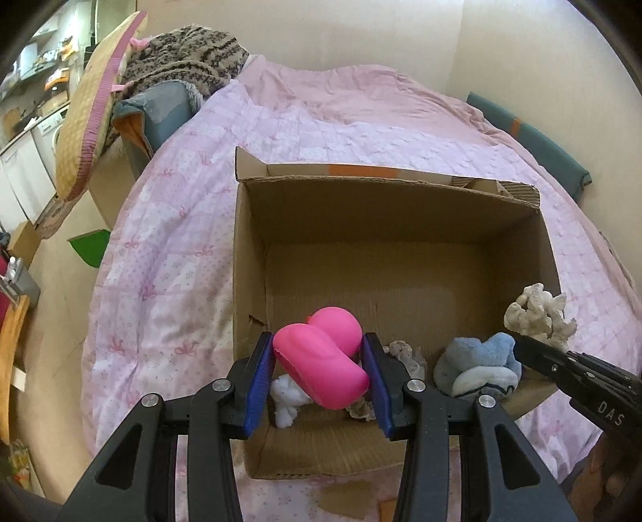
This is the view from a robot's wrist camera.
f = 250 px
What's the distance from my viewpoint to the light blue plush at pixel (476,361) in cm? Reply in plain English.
The distance between the lens and the light blue plush at pixel (476,361) is 17.0cm.

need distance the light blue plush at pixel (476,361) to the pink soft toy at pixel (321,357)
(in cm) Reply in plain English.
The distance of the light blue plush at pixel (476,361) from the pink soft toy at pixel (321,357) is about 15.9cm.

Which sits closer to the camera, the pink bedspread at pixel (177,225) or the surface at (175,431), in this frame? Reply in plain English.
The nearer to the camera, of the pink bedspread at pixel (177,225) and the surface at (175,431), is the surface at (175,431).

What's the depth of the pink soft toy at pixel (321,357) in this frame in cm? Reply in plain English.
Relative to the camera, the pink soft toy at pixel (321,357) sits at a depth of 9.4cm.

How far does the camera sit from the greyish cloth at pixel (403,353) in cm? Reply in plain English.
The greyish cloth at pixel (403,353) appears at a camera distance of 21.4cm.

